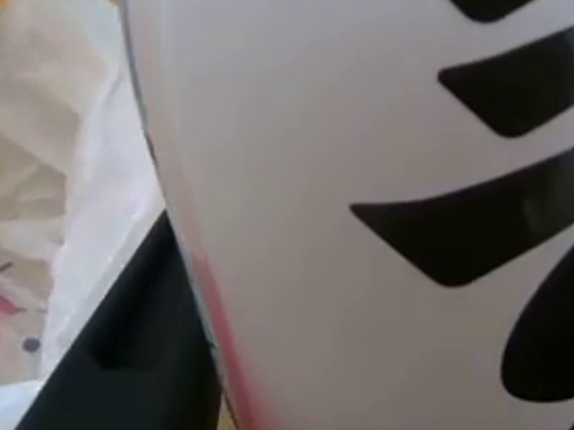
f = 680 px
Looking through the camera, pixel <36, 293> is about 39 centimetres away.
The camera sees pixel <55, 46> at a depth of 38 centimetres.
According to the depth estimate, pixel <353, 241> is 6 centimetres from the camera.
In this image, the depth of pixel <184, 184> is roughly 7 centimetres.
